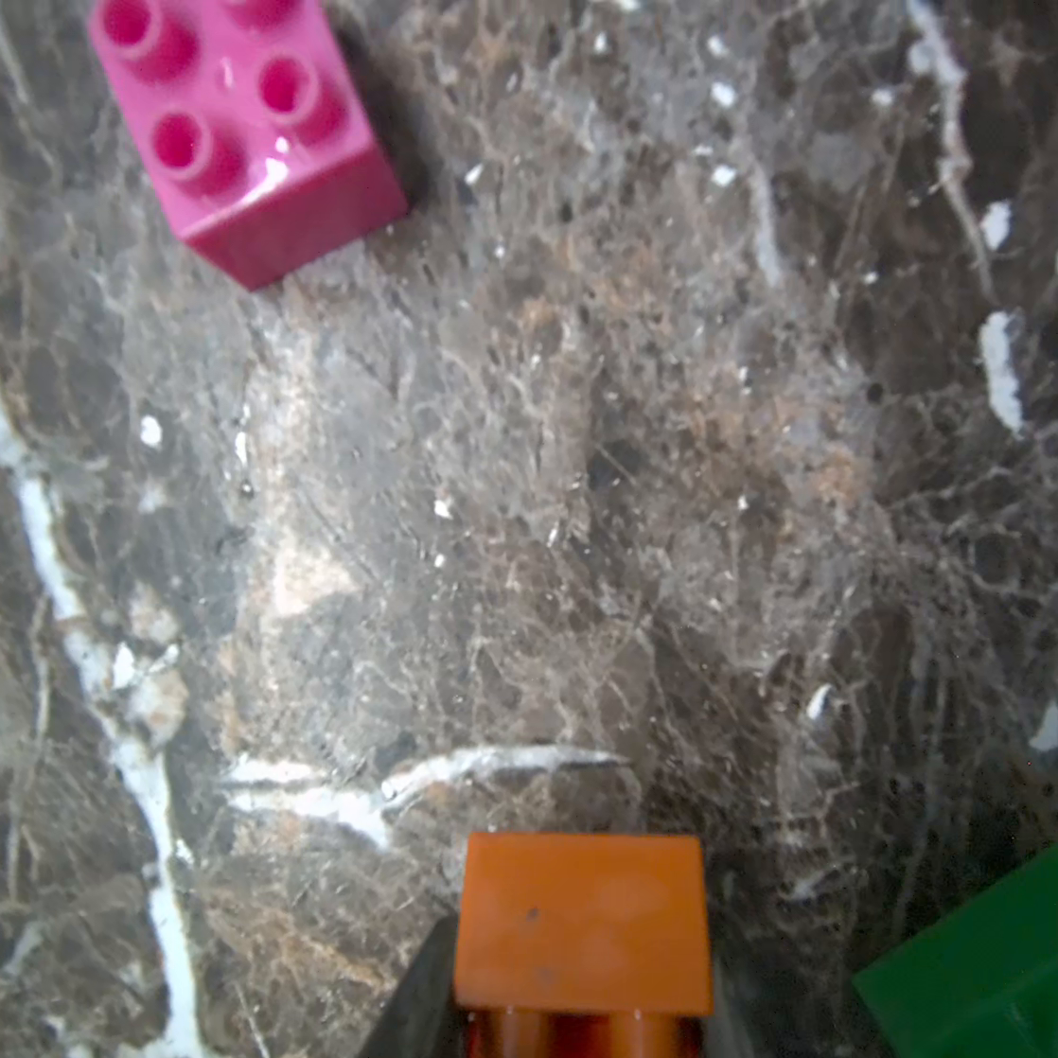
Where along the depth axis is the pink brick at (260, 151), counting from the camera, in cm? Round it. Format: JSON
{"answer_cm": 9}
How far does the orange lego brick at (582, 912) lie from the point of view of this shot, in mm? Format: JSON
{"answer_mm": 80}
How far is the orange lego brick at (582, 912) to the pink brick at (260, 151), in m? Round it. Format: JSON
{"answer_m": 0.11}
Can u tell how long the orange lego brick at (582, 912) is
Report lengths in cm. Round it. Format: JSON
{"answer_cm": 3}
